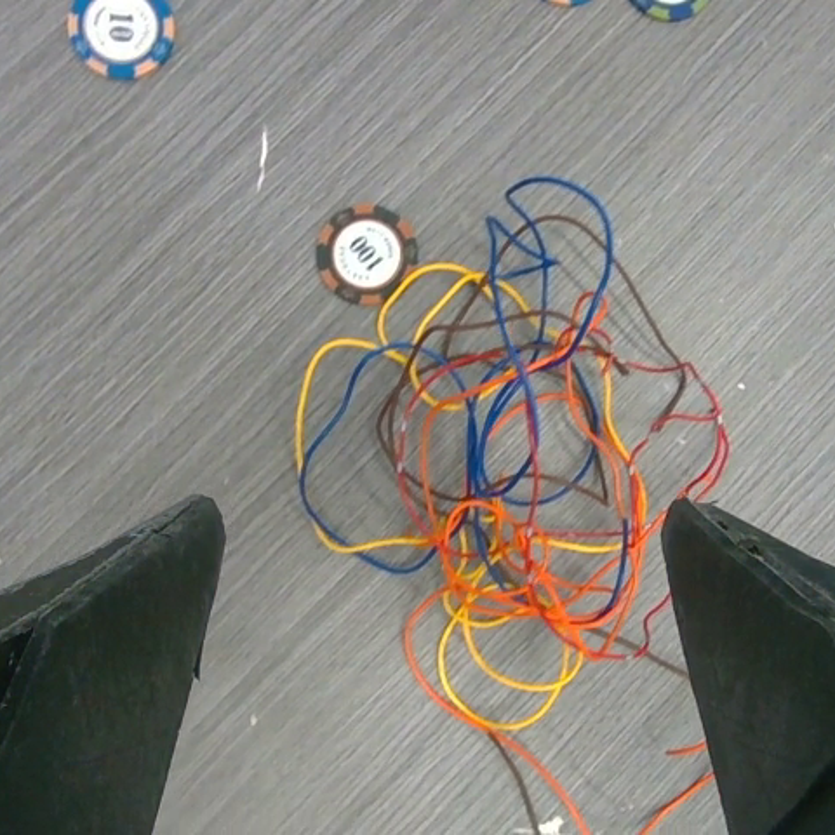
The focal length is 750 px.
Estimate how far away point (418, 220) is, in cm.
30.2
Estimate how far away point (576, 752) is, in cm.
30.6
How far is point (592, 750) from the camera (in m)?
0.307
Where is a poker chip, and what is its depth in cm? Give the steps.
Pixel: (112, 39)
Edge pixels: (70, 40), (174, 40)
Span in pixels = 174 - 70 = 104 px
Physical span: about 4.0 cm
Distance from the camera = focal length * physical span / span in pixels = 750 * 4.0 / 104 = 28.8 cm
